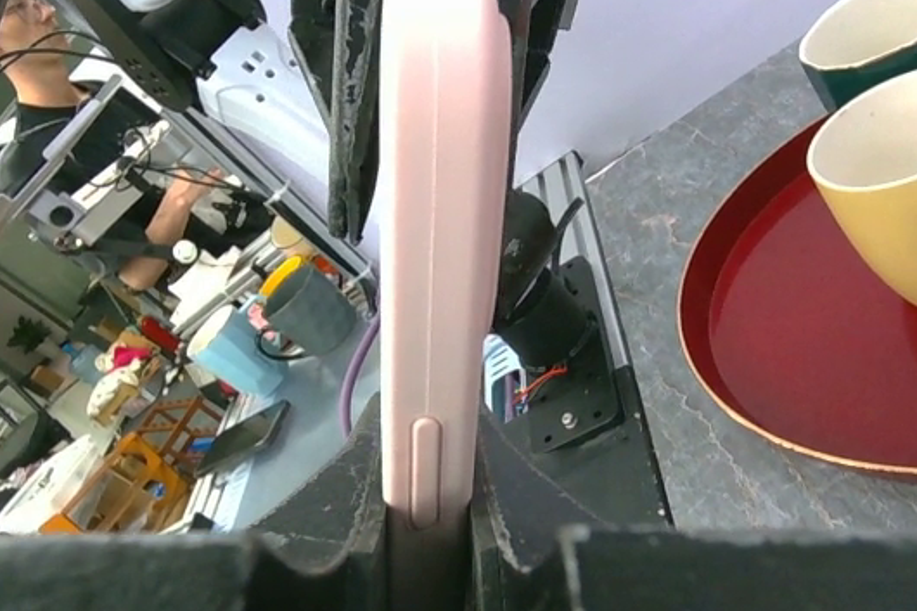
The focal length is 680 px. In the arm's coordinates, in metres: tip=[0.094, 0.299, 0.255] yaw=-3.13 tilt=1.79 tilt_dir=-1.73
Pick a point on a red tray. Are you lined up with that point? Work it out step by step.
Red tray: at (855, 378)
Spot straight below the gripper: below the picture
Error right in the picture ≈ 0.096 m
Error up in the picture ≈ 0.164 m
Picture right, in the arm's axes = (cos(yaw), sin(yaw)) = (cos(-3.13), sin(-3.13)) = (-1.000, -0.012)
Picture up, in the arm's axes = (-sin(yaw), cos(yaw)) = (0.012, -1.000)
Move = error right × picture right + error up × picture up = 0.096 × (-1.000, -0.012) + 0.164 × (0.012, -1.000) = (-0.094, -0.165) m
Target = tip + move = (0.094, 0.299) + (-0.094, -0.165) = (0.000, 0.134) m
Length of the move = √((-0.094)² + (-0.165)²) = 0.190 m
Lined up (within 0.02 m)? 0.190 ≥ 0.02, so no
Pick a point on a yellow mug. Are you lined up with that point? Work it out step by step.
Yellow mug: at (905, 158)
Spot straight below the gripper: below the picture
Error right in the picture ≈ 0.168 m
Error up in the picture ≈ 0.202 m
Picture right, in the arm's axes = (cos(yaw), sin(yaw)) = (cos(-3.13), sin(-3.13)) = (-1.000, -0.012)
Picture up, in the arm's axes = (-sin(yaw), cos(yaw)) = (0.012, -1.000)
Move = error right × picture right + error up × picture up = 0.168 × (-1.000, -0.012) + 0.202 × (0.012, -1.000) = (-0.166, -0.204) m
Target = tip + move = (0.094, 0.299) + (-0.166, -0.204) = (-0.072, 0.095) m
Length of the move = √((-0.166)² + (-0.204)²) = 0.263 m
Lined up (within 0.02 m)? 0.263 ≥ 0.02, so no
